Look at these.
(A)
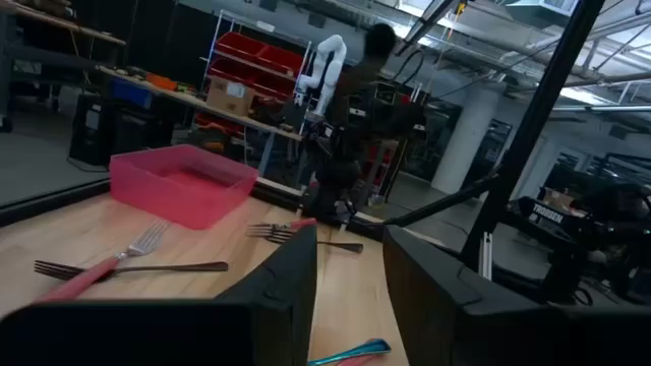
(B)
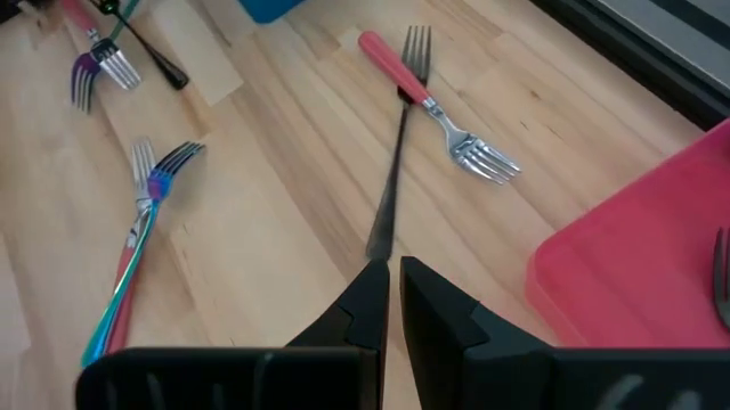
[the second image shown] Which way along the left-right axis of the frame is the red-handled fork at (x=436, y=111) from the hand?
right
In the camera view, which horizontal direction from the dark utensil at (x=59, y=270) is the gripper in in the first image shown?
right
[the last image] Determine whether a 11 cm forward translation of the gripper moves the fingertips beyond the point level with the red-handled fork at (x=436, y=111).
no
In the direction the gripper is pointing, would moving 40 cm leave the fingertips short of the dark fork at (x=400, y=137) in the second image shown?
no
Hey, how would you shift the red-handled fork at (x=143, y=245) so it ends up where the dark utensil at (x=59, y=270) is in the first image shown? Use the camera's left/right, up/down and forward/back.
left by 3.0 cm; down by 0.8 cm; back by 10.4 cm
